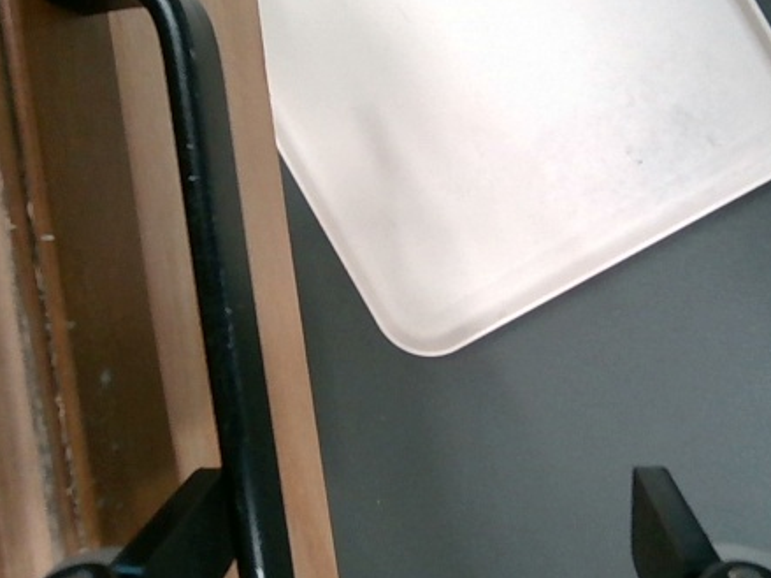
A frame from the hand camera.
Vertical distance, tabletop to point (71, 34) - 27 cm
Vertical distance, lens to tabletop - 40 cm
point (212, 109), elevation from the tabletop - 27 cm
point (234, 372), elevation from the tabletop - 28 cm
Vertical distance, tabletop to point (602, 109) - 0 cm
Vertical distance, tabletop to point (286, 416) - 21 cm
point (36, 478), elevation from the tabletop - 29 cm
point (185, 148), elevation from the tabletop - 28 cm
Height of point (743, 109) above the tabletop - 0 cm
